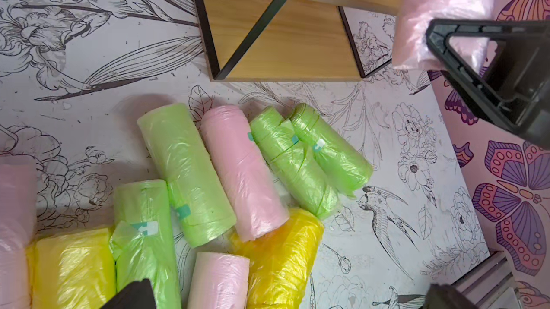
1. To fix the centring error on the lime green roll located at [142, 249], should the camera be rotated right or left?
Left.
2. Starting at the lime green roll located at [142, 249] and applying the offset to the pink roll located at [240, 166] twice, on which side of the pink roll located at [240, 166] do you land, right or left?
Right.
